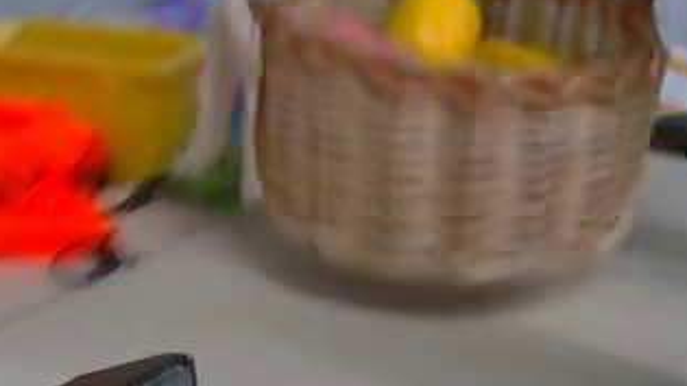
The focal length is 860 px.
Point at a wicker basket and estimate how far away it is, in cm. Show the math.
Location: (461, 177)
Edge pixels: (258, 116), (651, 122)
Size in pixels = √((651 − 258)² + (122 − 116)²) = 393 px
Real size ≈ 18.0 cm
Distance = focal length × real size ÷ size in pixels = 860 × 18.0 ÷ 393 = 39.4 cm
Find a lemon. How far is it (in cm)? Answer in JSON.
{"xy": [437, 20], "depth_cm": 46.2}
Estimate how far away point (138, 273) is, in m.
0.421
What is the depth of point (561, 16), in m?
0.474
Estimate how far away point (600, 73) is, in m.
0.363
